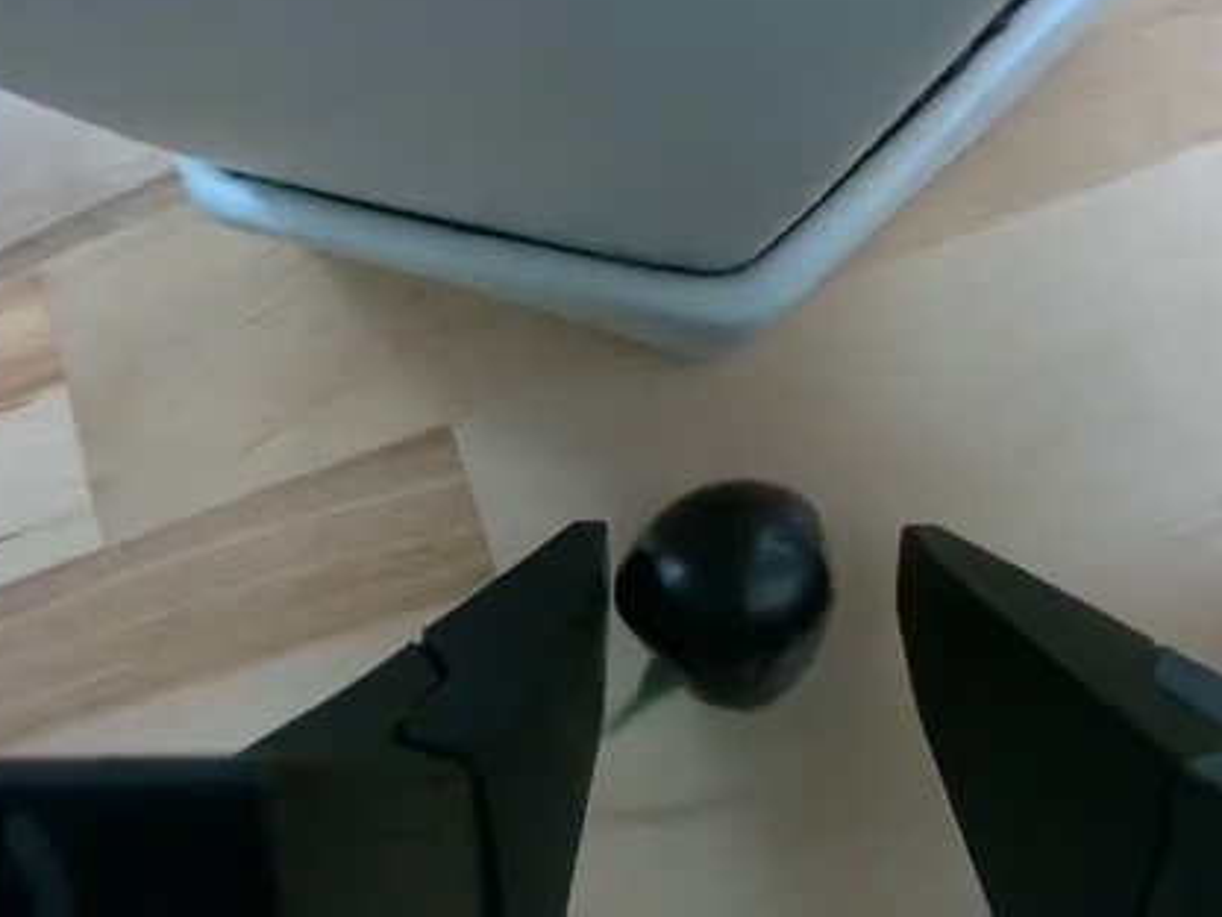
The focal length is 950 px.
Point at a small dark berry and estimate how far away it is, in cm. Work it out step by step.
Position in the image: (727, 592)
Endpoints: (688, 494), (729, 710)
Size in the image = sqrt((729 - 688)^2 + (710 - 494)^2) = 220 px
True size: about 2.6 cm
Distance from the camera = focal length * true size / size in the image = 950 * 2.6 / 220 = 11.2 cm
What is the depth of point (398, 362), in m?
0.143
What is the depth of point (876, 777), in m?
0.131
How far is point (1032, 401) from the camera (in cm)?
13.6
